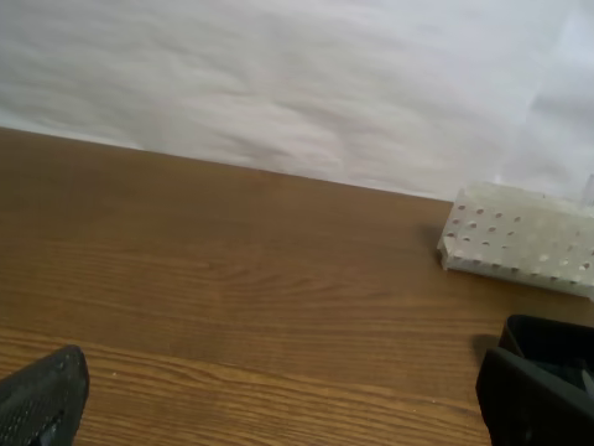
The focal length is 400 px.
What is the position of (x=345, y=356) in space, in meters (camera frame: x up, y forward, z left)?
(-0.111, 0.334, -0.040)

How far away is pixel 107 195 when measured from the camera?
19.47 inches

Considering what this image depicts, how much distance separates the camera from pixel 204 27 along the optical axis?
520mm

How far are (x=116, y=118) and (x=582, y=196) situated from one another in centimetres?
71.6

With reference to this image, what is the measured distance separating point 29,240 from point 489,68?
1.961ft

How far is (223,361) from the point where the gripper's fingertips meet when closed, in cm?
23.0

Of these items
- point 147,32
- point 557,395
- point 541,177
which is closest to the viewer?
point 557,395

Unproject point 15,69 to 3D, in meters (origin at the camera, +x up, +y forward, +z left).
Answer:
(0.220, 0.557, 0.406)

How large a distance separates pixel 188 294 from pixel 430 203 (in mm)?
415

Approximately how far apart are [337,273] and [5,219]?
1.182 feet

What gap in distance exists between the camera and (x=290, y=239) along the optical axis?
475 mm

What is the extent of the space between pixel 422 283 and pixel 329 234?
12.3cm

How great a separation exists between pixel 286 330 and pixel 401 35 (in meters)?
0.410

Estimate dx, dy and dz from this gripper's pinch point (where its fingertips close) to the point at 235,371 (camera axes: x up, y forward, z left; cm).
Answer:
(-7.6, 20.5, 4.3)

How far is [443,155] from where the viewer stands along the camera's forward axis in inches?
23.95

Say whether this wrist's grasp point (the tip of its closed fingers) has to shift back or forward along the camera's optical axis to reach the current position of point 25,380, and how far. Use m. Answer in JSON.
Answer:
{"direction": "back", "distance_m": 0.021}

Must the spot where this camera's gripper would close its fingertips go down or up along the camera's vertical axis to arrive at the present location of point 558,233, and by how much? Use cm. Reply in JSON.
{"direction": "up", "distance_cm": 2.4}

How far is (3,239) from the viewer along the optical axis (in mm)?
387

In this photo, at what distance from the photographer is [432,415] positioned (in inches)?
11.72

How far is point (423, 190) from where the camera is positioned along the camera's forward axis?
635 millimetres

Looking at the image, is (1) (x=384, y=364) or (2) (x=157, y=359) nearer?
(2) (x=157, y=359)

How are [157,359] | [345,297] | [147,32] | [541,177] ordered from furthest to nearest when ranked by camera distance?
1. [541,177]
2. [147,32]
3. [345,297]
4. [157,359]

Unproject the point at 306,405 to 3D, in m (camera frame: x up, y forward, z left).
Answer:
(-0.131, 0.287, -0.006)

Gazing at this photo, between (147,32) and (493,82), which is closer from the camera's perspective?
(147,32)

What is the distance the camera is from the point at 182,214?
483mm

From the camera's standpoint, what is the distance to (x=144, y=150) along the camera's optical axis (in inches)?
24.22

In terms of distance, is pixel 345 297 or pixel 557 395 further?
pixel 345 297
